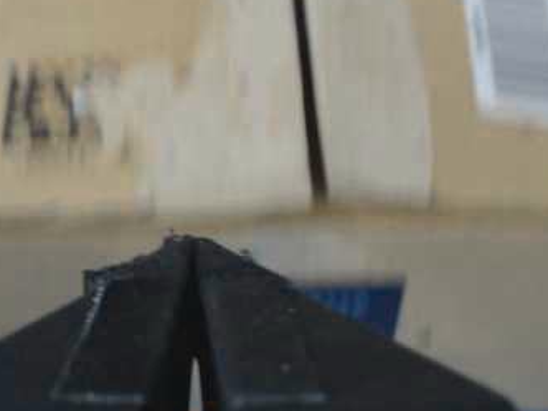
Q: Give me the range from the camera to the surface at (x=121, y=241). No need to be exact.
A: 0.26 metres
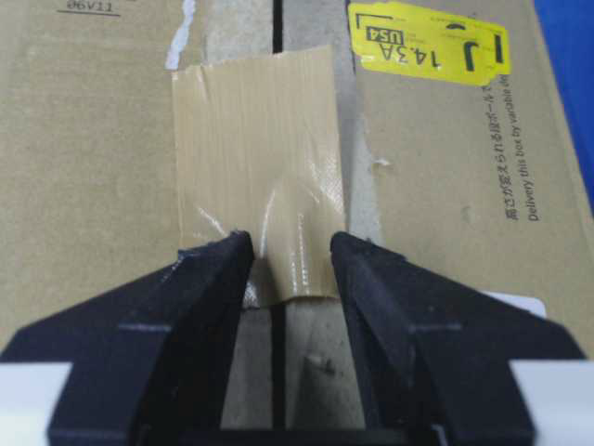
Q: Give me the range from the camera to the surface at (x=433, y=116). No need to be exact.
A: 0.20 metres
